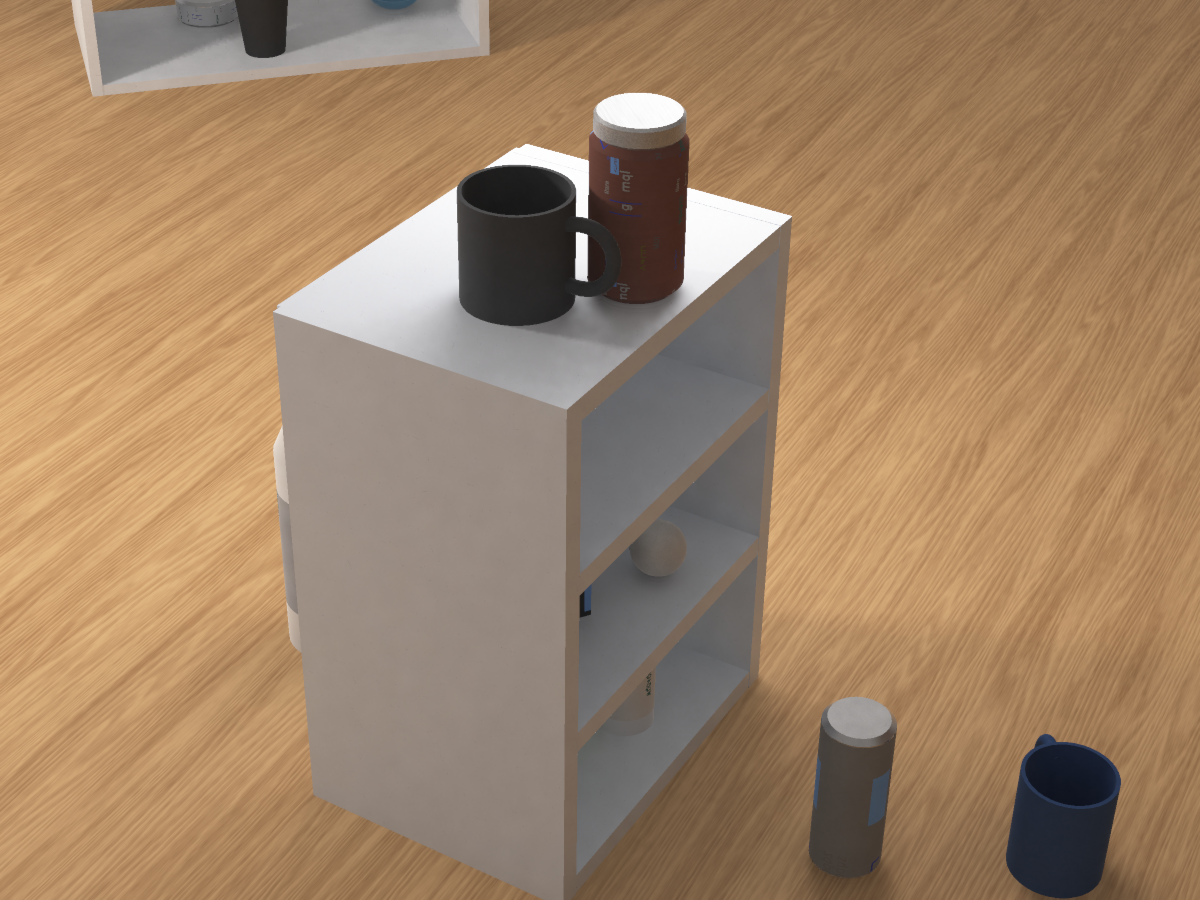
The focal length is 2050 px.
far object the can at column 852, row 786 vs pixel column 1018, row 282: Pixel column 1018, row 282
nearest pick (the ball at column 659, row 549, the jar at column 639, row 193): The jar
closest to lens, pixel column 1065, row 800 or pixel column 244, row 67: Pixel column 1065, row 800
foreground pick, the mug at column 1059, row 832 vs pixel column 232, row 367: The mug at column 1059, row 832
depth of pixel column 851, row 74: 2.73m
